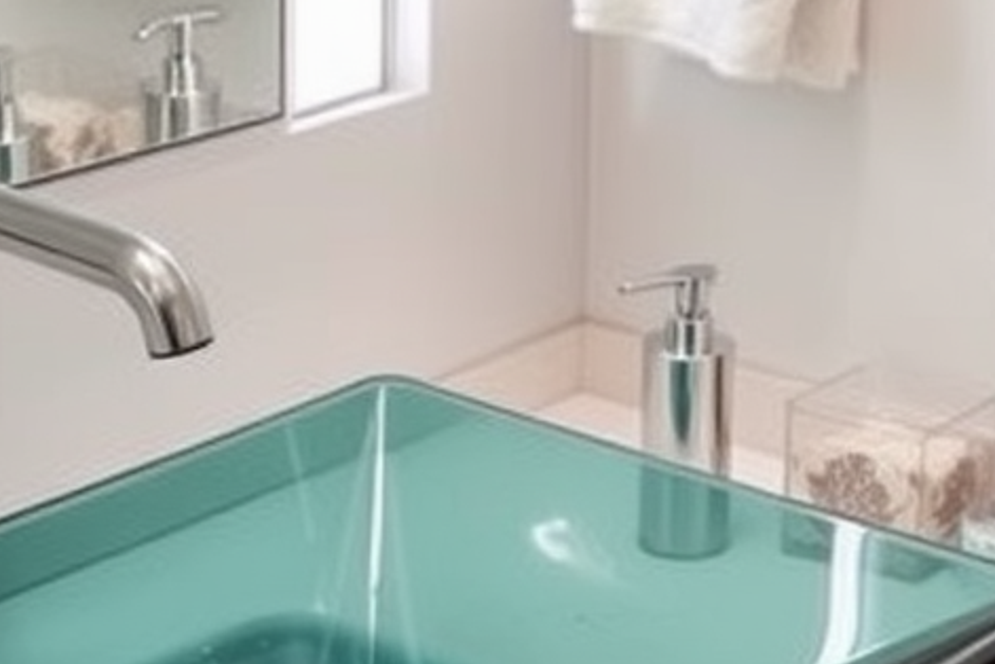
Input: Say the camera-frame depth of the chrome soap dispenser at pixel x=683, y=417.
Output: Roughly 2.82 m.
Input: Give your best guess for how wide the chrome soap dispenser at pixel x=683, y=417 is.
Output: Roughly 0.05 m.
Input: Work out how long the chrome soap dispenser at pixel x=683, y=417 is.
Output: Roughly 0.15 m.
